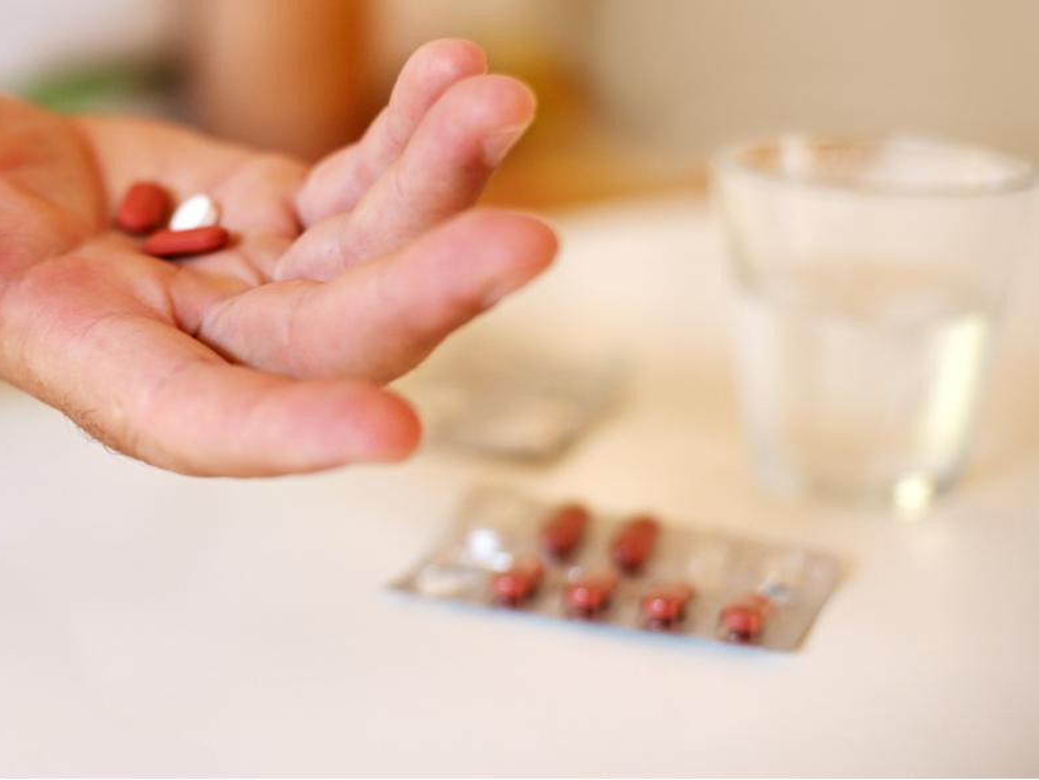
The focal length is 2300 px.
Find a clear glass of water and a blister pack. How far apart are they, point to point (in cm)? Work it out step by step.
Clear glass of water: at (867, 306), depth ~ 54.4 cm
Blister pack: at (624, 574), depth ~ 50.2 cm
Difference across the image ~ 8.5 cm
Depth difference = 54.4 - 50.2 = 4.2 cm
Straight-line distance = sqrt(difference across the image**2 + depth difference**2) = sqrt(8.5**2 + 4.2**2) = 9.5 cm
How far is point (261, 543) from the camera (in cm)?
52.5
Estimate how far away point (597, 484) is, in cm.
55.5
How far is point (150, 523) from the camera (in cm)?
53.4
